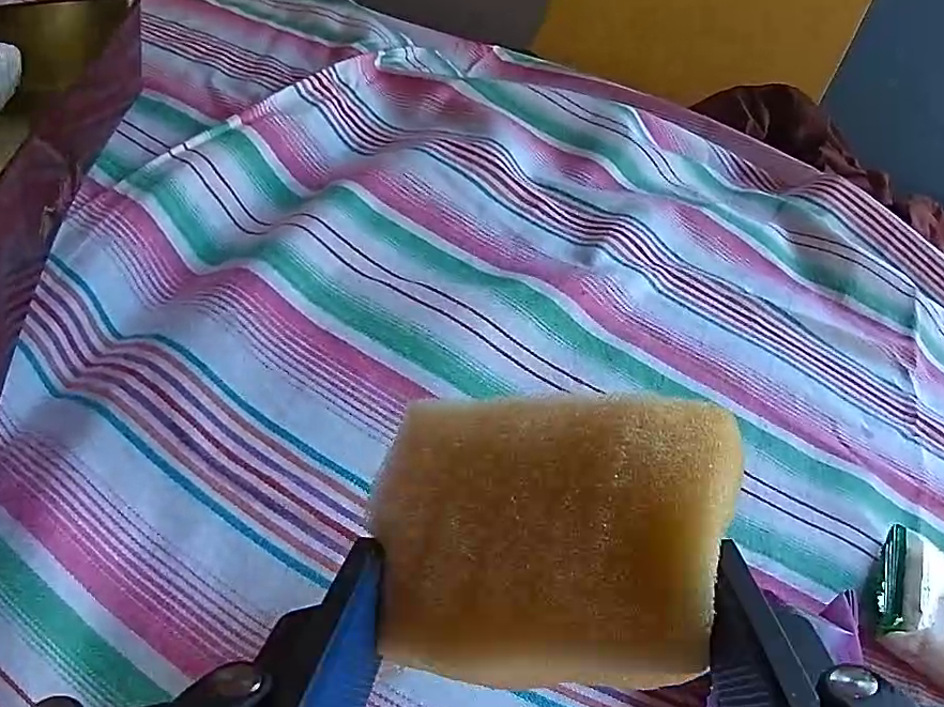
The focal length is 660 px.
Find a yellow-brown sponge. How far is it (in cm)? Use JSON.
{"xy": [558, 519], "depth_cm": 11.2}
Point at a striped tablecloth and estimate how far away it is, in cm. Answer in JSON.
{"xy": [440, 273], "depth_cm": 24.2}
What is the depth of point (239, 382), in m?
0.182
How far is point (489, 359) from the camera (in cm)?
22.3
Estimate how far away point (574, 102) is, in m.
0.353
